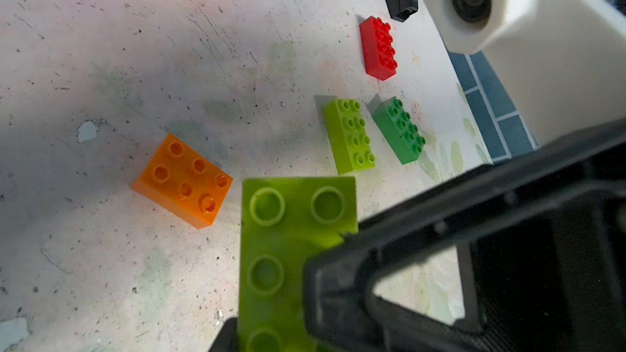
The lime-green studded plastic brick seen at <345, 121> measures 3.3 centimetres across.
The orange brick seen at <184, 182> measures 4.6 centimetres across.
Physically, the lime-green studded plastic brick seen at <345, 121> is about 6.0 centimetres in length.
